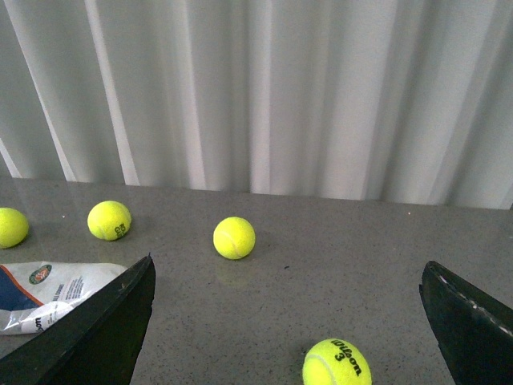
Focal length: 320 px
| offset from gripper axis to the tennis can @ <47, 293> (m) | left 0.265, then down 0.227 |
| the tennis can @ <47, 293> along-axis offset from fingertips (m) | 0.199 |
